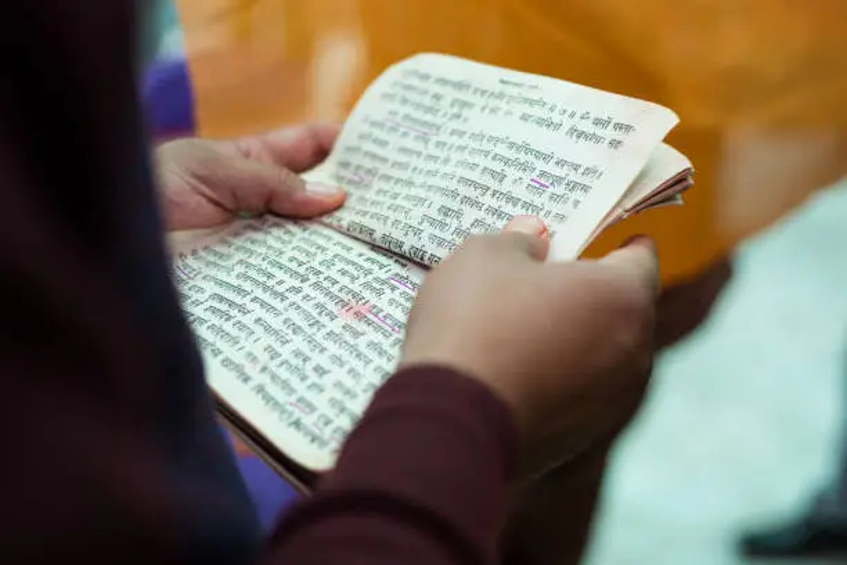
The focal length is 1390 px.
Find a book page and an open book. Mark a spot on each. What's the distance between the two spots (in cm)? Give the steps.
Book page: at (485, 157), depth ≈ 54.4 cm
Open book: at (397, 229), depth ≈ 54.3 cm
Gap in the image plane ≈ 4.4 cm
Depth gap = 54.4 - 54.3 = 0.1 cm
Straight-line distance = √(gap in the image plane² + depth gap²) = √(4.4² + 0.1²) = 4.4 cm
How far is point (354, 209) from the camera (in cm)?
56.9
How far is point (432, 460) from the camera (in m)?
0.397
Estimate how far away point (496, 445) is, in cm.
41.1
